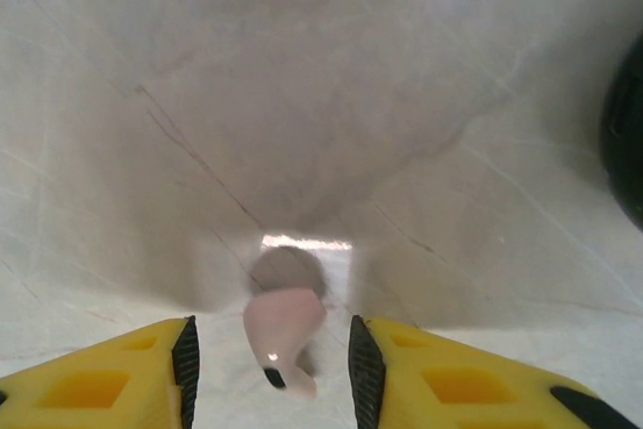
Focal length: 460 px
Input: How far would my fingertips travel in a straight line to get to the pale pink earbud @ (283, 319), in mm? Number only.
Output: 6
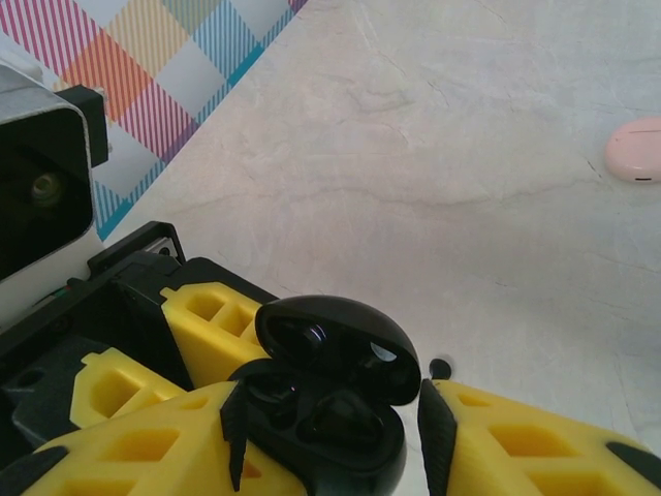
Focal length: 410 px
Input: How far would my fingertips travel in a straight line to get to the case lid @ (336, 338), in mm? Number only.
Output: 16
